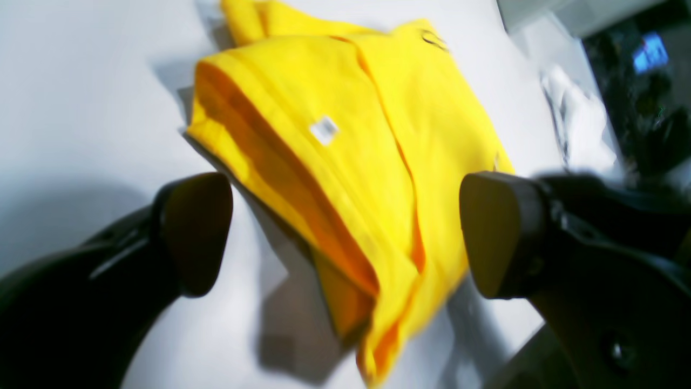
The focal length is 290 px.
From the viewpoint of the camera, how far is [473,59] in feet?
1.35

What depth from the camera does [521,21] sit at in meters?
0.51

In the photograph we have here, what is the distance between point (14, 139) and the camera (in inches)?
4.68

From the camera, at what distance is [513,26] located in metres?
0.51

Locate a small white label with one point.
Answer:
[324, 129]

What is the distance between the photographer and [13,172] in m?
0.12

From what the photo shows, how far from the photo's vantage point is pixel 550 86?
1.812 ft

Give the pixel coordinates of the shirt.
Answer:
(346, 162)
